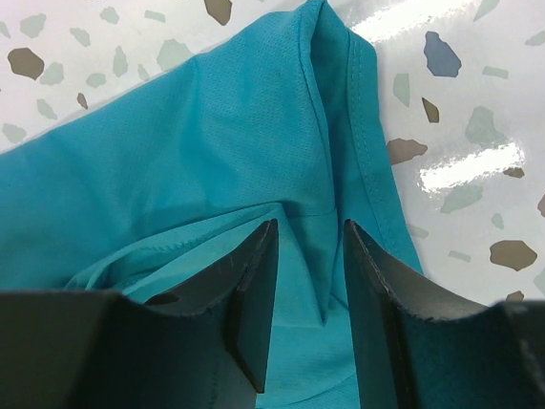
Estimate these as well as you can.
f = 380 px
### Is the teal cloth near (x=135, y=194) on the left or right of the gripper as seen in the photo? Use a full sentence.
To grasp the teal cloth near (x=135, y=194), the jaws have to slide left.

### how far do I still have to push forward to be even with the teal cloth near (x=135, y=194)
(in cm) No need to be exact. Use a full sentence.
To be level with the teal cloth near (x=135, y=194), the gripper must still advance 4 centimeters.

